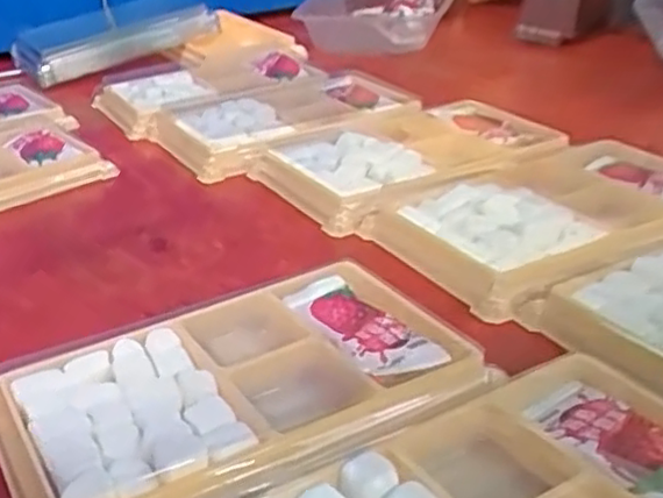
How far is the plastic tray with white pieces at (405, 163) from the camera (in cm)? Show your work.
Endpoints: (248, 175), (567, 137)
Real size ≈ 15.5 cm
Size in pixels = √((567 - 248)² + (175 - 137)²) = 321 px
Focal length ≈ 770 px
Depth = focal length · real size / size in pixels = 770 · 15.5 / 321 = 37.2 cm
